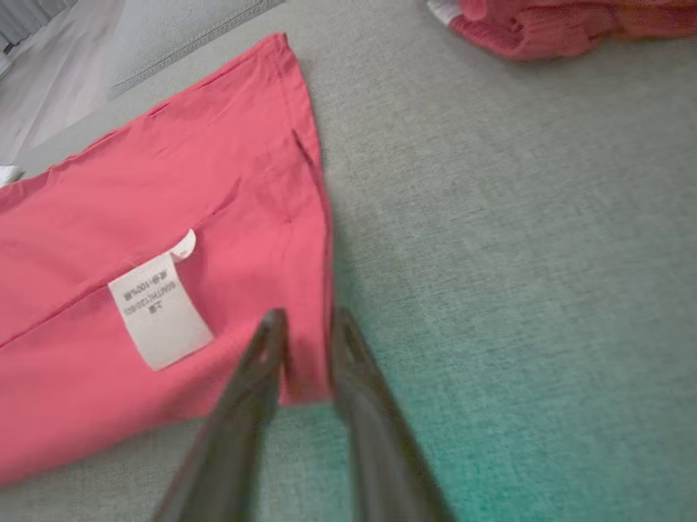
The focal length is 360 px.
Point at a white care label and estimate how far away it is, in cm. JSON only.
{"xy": [166, 327], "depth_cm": 12.4}
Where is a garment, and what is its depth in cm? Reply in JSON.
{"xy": [37, 388], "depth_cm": 16.4}
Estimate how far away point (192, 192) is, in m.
0.187
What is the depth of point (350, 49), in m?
0.209
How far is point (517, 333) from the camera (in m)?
0.113
